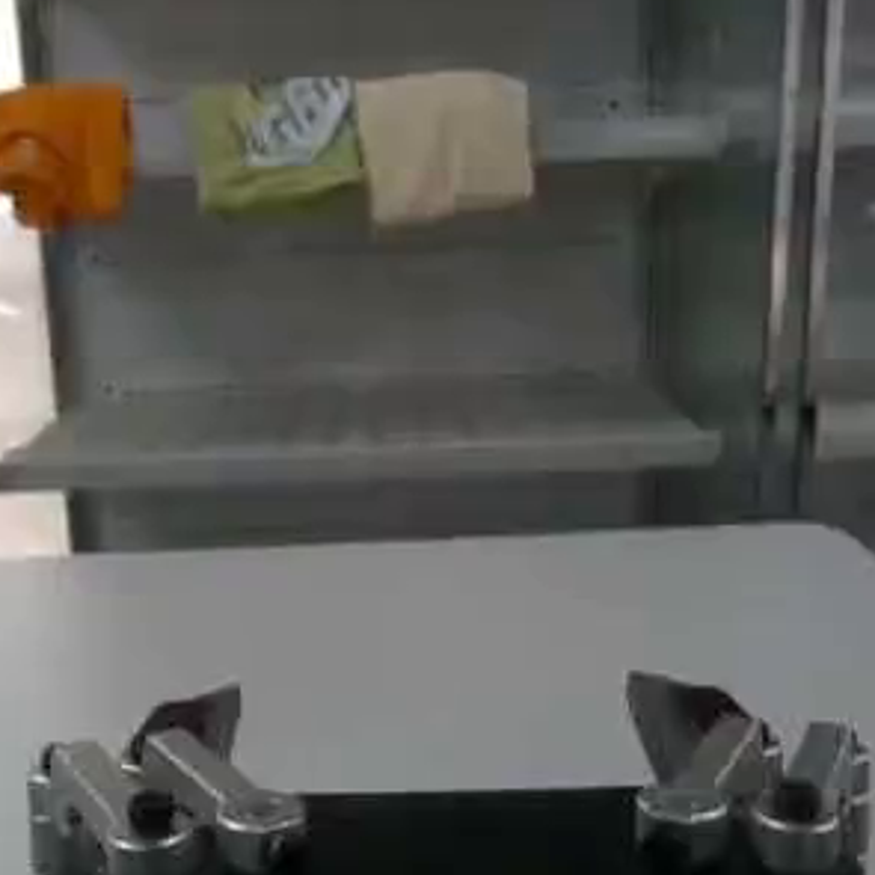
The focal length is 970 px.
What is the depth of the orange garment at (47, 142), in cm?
103.8
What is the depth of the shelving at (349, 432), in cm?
126.4
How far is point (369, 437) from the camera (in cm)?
121.5
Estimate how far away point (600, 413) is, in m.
1.30
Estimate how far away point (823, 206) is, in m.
1.01
